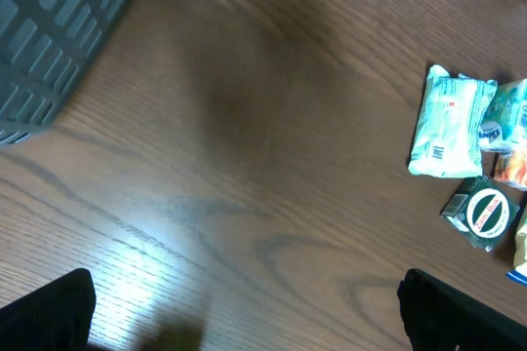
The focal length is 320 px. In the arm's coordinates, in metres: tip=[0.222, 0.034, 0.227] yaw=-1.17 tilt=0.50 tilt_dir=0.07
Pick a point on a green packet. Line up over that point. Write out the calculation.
Green packet: at (479, 211)
Where the gripper would land: (202, 210)
Gap right in the image ≈ 0.307 m
Gap up in the image ≈ 0.000 m
Image right, in the arm's axes = (cos(yaw), sin(yaw)) = (cos(-1.17), sin(-1.17)) = (0.390, -0.921)
Image up, in the arm's axes = (-sin(yaw), cos(yaw)) = (0.921, 0.390)
Move = gap right * image right + gap up * image up = 0.307 * (0.390, -0.921) + 0.000 * (0.921, 0.390) = (0.120, -0.283) m
Target = tip + move = (0.222, 0.034) + (0.120, -0.283) = (0.342, -0.249) m
Distance to move = sqrt(0.120^2 + (-0.283)^2) = 0.307 m
Lined up to begin with (within 0.02 m)? 0.307 >= 0.02, so no
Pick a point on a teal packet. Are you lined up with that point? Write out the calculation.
Teal packet: at (509, 115)
Where the gripper would land: (202, 210)
Gap right in the image ≈ 0.318 m
Gap up in the image ≈ 0.104 m
Image right, in the arm's axes = (cos(yaw), sin(yaw)) = (cos(-1.17), sin(-1.17)) = (0.390, -0.921)
Image up, in the arm's axes = (-sin(yaw), cos(yaw)) = (0.921, 0.390)
Move = gap right * image right + gap up * image up = 0.318 * (0.390, -0.921) + 0.104 * (0.921, 0.390) = (0.220, -0.252) m
Target = tip + move = (0.222, 0.034) + (0.220, -0.252) = (0.442, -0.218) m
Distance to move = sqrt(0.220^2 + (-0.252)^2) = 0.335 m
Lined up (within 0.02 m)? 0.335 >= 0.02, so no
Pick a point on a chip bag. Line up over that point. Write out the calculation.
Chip bag: at (458, 97)
Where the gripper would land: (202, 210)
Gap right in the image ≈ 0.268 m
Gap up in the image ≈ 0.124 m
Image right, in the arm's axes = (cos(yaw), sin(yaw)) = (cos(-1.17), sin(-1.17)) = (0.390, -0.921)
Image up, in the arm's axes = (-sin(yaw), cos(yaw)) = (0.921, 0.390)
Move = gap right * image right + gap up * image up = 0.268 * (0.390, -0.921) + 0.124 * (0.921, 0.390) = (0.219, -0.198) m
Target = tip + move = (0.222, 0.034) + (0.219, -0.198) = (0.441, -0.164) m
Distance to move = sqrt(0.219^2 + (-0.198)^2) = 0.295 m
Lined up to begin with (within 0.02 m)? 0.295 >= 0.02, so no
